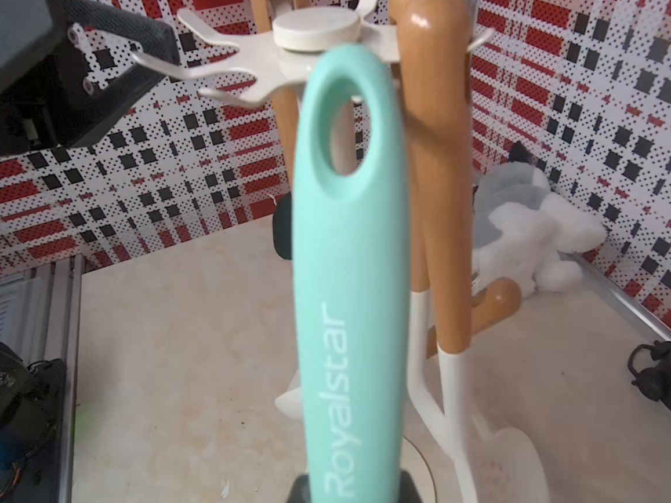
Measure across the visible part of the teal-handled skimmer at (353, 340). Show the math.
Physical size ≈ 2.1 cm
Edge pixels: (297, 342), (406, 339)
Size in the image = √((406 - 297)² + (342 - 339)²) = 109 px
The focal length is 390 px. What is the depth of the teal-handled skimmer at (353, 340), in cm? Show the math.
Depth = focal length × physical size / size in the image = 390 × 2.1 / 109 = 7.5 cm
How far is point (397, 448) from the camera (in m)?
0.08
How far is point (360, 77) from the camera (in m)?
0.07
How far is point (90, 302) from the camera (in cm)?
61.2
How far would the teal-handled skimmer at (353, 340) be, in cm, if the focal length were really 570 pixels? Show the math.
Depth = focal length × physical size / size in the image = 570 × 2.1 / 109 = 11.0 cm
